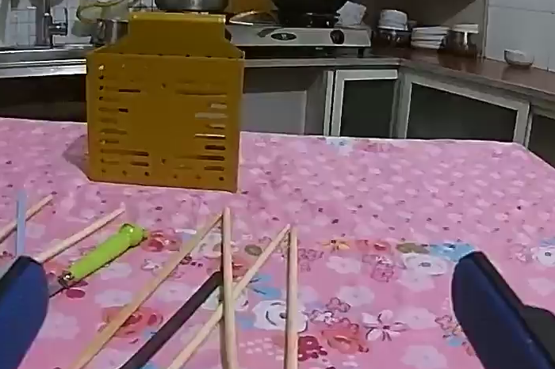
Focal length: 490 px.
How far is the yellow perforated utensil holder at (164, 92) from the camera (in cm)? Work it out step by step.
Real size: about 14.9 cm
Opposite edges: (87, 94), (240, 103)
Size in the image = sqrt((240 - 87)^2 + (103 - 94)^2) = 153 px
Distance from the camera = focal length * real size / size in the image = 490 * 14.9 / 153 = 47.7 cm
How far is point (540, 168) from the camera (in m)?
0.56
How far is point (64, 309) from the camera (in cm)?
27.3
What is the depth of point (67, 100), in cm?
127.7
